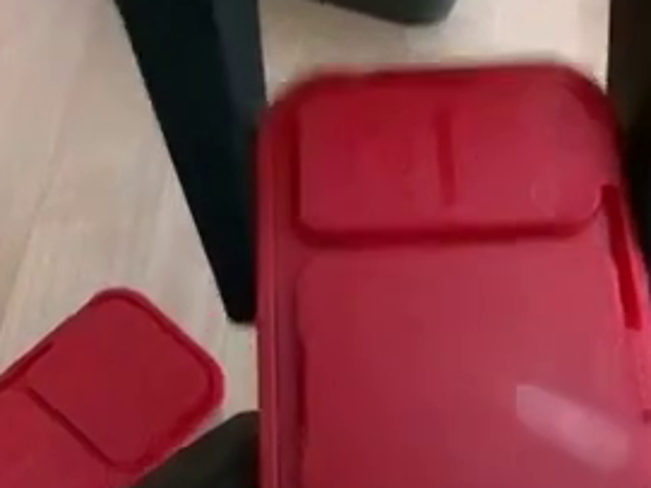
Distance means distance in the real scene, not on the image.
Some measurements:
**Question:** what is distance between the point at x=313, y=402 and the point at x=157, y=352
Tell me briefly.
**Answer:** Roughly 0.132 meters.

**Question:** Is the point at x=515, y=80 nearer than 0.056 meters to the camera or not?
**Answer:** no

**Question:** What is the distance between the camera and the point at x=243, y=284? Tell me briefly.
**Answer:** Looks like 0.100 meters.

**Question:** Please give distance of the point at x=313, y=460 from the point at x=243, y=284. Tell me briefly.
**Answer:** 0.027 meters

